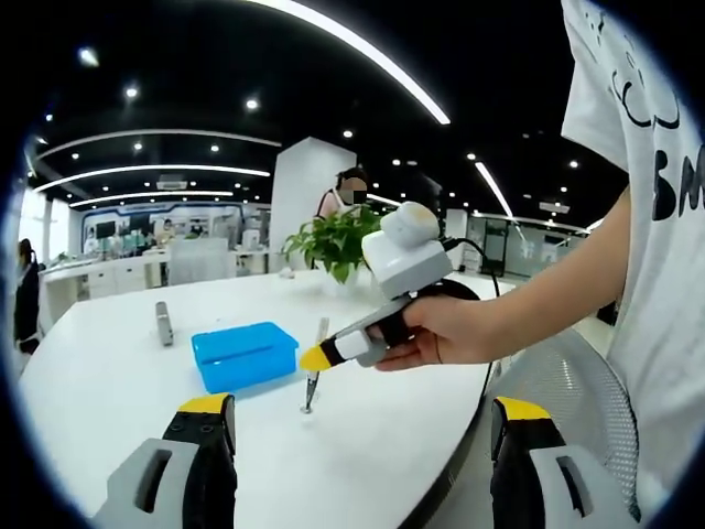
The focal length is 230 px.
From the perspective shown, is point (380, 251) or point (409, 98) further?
point (409, 98)

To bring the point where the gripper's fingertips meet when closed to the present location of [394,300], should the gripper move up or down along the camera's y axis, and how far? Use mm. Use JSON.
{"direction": "up", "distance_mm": 47}

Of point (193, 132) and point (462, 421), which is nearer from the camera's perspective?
point (462, 421)

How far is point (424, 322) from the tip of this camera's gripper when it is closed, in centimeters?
9.3

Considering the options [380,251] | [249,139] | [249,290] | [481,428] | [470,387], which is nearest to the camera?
[380,251]

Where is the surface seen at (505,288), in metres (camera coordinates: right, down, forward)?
(0.839, 0.008, 1.224)

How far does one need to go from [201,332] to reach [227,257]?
1293 mm

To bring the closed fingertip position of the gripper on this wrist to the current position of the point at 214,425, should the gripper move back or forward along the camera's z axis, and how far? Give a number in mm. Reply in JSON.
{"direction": "back", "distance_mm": 51}

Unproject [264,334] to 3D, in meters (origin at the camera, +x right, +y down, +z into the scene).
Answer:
(-0.200, 0.095, 0.426)

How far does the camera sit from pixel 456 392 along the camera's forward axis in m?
0.327

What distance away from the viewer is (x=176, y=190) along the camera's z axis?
363.7 cm

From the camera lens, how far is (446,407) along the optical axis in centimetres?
29.4

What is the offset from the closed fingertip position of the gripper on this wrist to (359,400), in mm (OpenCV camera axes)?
(-12, 106, 193)

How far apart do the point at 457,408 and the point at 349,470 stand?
18.3 centimetres

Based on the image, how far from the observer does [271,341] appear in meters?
0.434

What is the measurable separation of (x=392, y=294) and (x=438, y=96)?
9.282 feet

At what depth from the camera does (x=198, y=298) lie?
2.254 feet

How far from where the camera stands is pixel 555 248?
13.639 feet

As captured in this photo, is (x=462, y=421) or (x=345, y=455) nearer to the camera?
(x=345, y=455)

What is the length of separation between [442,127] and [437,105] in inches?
27.73

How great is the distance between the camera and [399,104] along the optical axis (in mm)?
2214

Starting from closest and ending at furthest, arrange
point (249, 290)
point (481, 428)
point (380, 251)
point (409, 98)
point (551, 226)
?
point (380, 251) → point (481, 428) → point (249, 290) → point (409, 98) → point (551, 226)

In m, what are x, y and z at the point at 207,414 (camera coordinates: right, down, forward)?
(-0.066, 0.053, 0.070)

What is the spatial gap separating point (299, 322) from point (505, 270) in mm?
5718

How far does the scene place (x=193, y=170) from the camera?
3.474 meters

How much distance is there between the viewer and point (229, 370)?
0.275 metres

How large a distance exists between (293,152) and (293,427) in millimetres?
3990
